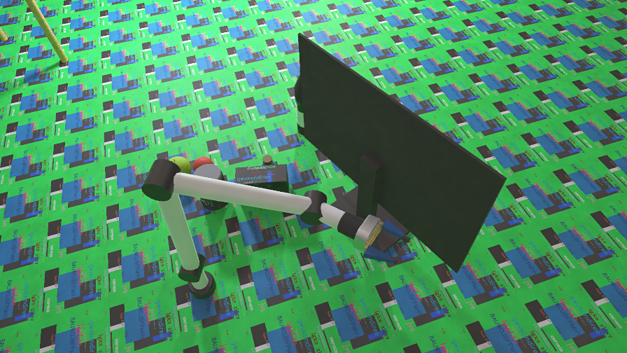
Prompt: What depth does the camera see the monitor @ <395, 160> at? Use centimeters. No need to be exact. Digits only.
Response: 100

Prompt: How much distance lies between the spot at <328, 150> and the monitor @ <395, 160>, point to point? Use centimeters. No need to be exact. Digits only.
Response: 30

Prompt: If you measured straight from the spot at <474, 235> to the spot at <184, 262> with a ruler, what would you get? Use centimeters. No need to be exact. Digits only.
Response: 66

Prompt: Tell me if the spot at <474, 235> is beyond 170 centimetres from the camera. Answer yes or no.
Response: no

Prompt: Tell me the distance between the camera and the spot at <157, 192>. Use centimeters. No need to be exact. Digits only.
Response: 77

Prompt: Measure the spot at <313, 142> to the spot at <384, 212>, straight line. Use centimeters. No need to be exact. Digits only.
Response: 30

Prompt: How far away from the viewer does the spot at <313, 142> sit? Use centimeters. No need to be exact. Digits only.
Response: 131

